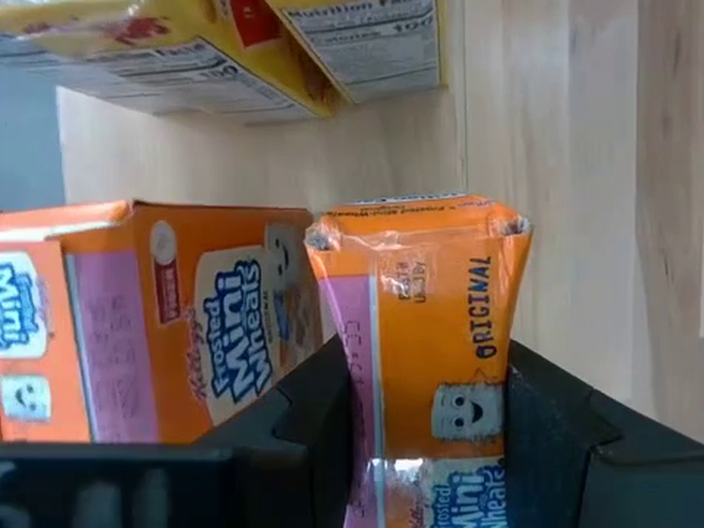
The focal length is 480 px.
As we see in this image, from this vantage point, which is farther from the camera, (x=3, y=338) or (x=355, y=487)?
(x=3, y=338)

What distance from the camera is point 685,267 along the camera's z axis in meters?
0.314

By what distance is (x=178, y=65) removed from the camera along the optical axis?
0.435 ft

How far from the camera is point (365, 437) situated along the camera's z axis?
0.084 meters

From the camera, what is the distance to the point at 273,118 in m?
0.201

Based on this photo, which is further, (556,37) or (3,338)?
(556,37)

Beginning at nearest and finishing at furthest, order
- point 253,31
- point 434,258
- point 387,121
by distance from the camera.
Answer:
point 434,258, point 253,31, point 387,121

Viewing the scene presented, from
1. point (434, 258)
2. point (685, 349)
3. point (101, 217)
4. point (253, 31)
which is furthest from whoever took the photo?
point (685, 349)

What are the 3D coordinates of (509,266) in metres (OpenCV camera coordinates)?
(0.027, 0.000, 0.078)

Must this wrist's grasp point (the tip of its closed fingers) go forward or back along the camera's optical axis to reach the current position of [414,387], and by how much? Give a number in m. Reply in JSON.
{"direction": "back", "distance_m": 0.027}

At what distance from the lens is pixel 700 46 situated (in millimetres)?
299

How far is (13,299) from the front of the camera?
106mm

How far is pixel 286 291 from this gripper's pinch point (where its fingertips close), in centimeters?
8.7

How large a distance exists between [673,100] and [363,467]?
34.2 cm

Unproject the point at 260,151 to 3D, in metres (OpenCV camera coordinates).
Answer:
(-0.041, -0.051, 0.220)

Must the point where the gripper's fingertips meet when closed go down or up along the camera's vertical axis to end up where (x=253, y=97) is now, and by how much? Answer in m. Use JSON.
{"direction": "up", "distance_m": 0.077}

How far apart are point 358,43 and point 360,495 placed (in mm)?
115

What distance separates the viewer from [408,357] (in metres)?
0.081

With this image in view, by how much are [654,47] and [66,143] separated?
36.1cm

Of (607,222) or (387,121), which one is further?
(607,222)

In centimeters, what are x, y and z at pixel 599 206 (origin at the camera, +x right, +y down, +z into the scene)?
(17.5, -4.1, 32.4)

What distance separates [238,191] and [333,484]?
174 mm

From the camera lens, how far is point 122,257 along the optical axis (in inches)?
4.09

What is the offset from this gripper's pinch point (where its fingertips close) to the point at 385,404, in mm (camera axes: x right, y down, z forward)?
(-11, 4, -26)

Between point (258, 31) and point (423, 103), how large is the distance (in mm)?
85

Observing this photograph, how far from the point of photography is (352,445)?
84mm

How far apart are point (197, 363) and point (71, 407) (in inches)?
1.12
